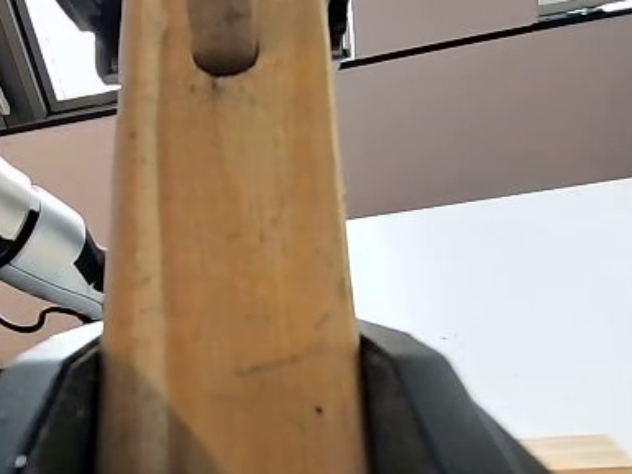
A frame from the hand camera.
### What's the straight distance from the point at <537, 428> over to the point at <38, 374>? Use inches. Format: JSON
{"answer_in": 16}

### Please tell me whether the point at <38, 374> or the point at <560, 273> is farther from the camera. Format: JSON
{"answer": "point at <560, 273>"}

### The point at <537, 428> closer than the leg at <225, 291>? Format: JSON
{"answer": false}

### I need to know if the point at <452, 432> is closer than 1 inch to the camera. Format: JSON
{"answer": false}

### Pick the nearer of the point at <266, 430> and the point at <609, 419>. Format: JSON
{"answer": "point at <266, 430>"}

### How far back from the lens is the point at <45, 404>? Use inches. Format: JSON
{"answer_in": 2}

